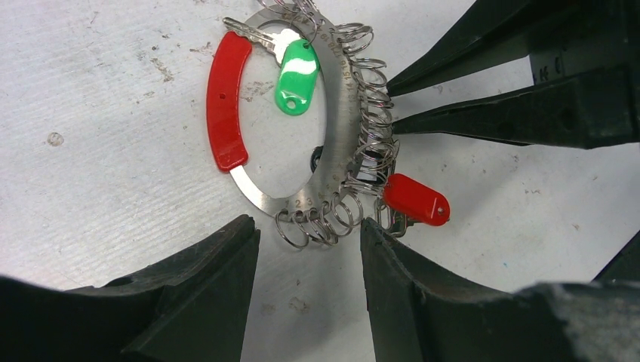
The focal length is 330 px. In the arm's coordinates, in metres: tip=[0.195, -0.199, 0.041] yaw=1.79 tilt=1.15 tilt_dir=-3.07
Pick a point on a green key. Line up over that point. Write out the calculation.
Green key: pixel (299, 72)
Going straight down, the gripper lands at: (290, 229)
Gap right in the image ≈ 0.001 m
Gap up in the image ≈ 0.093 m
Image right, in the arm's axes = (cos(yaw), sin(yaw)) = (cos(1.79), sin(1.79)) = (-0.217, 0.976)
Image up, in the arm's axes = (-sin(yaw), cos(yaw)) = (-0.976, -0.217)
Move = gap right × image right + gap up × image up = 0.001 × (-0.217, 0.976) + 0.093 × (-0.976, -0.217) = (-0.091, -0.019) m
Goal = tip + move = (0.195, -0.199) + (-0.091, -0.019) = (0.104, -0.218) m
Distance to move = √((-0.091)² + (-0.019)²) = 0.093 m
Already lined up (within 0.02 m)? 0.093 ≥ 0.02, so no
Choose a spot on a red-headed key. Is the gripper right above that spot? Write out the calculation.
Red-headed key: pixel (412, 199)
Going straight down, the gripper lands at: (290, 229)
Gap right in the image ≈ 0.073 m
Gap up in the image ≈ 0.020 m
Image right, in the arm's axes = (cos(yaw), sin(yaw)) = (cos(1.79), sin(1.79)) = (-0.217, 0.976)
Image up, in the arm's axes = (-sin(yaw), cos(yaw)) = (-0.976, -0.217)
Move = gap right × image right + gap up × image up = 0.073 × (-0.217, 0.976) + 0.020 × (-0.976, -0.217) = (-0.035, 0.067) m
Goal = tip + move = (0.195, -0.199) + (-0.035, 0.067) = (0.160, -0.132) m
Distance to move = √((-0.035)² + 0.067²) = 0.076 m
Lined up (within 0.02 m)? 0.076 ≥ 0.02, so no
